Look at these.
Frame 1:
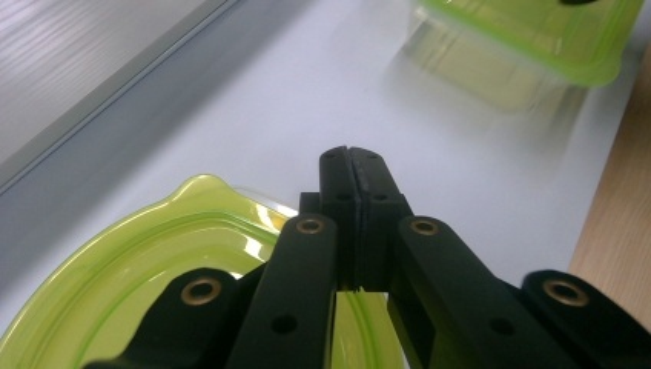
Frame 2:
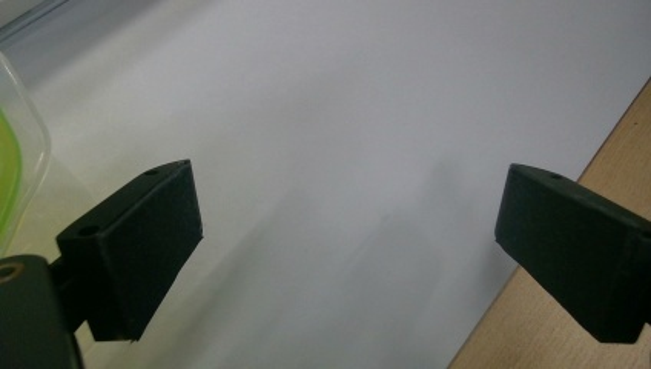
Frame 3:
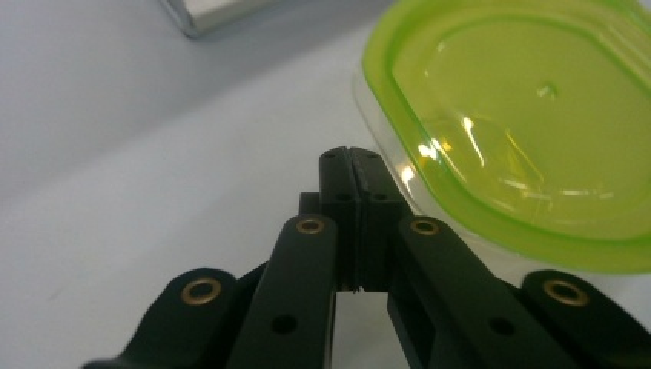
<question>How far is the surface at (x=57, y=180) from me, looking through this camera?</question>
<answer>5.6 inches</answer>
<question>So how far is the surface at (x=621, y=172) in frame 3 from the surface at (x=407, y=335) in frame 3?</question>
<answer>5.3 inches</answer>
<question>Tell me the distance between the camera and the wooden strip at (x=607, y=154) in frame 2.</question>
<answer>5.2 inches</answer>
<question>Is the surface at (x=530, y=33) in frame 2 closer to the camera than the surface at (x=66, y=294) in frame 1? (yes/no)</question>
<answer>No</answer>
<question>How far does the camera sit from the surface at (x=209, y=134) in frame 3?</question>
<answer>6.1 inches</answer>
